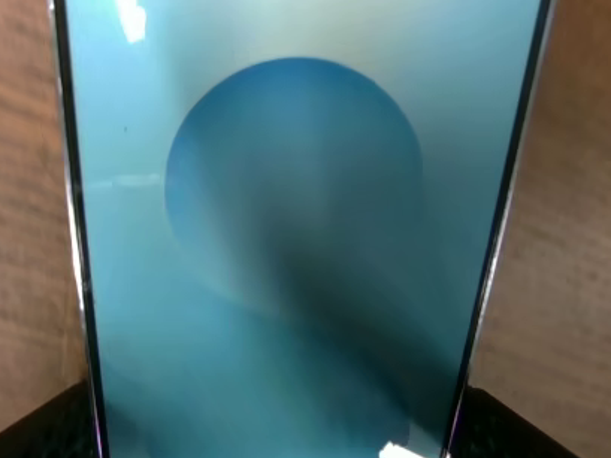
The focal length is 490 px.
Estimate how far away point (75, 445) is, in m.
0.084
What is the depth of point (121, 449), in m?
0.091
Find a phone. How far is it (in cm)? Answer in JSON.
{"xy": [295, 102], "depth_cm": 7.4}
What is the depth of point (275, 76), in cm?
7.3
